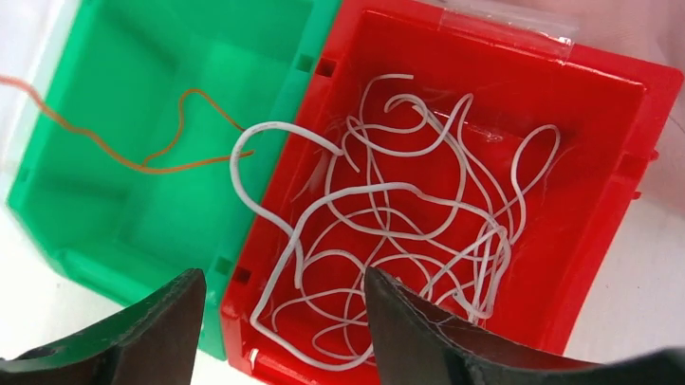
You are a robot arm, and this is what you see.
Prompt: Where is the red tray located at <583, 89> vertically in the frame compared to the glossy green bin located at <124, 227>, up or down?
Options: up | down
Response: up

Prompt: Taking the red tray located at <583, 89> as the fixed target, in which direction, right or left, must the glossy green bin located at <124, 227> travel within the frame?
Options: left | right
Response: right

Prompt: Look at the glossy green bin located at <124, 227>. Is the red tray located at <583, 89> farther from the camera than that, or closer?
Options: closer | farther
Response: closer

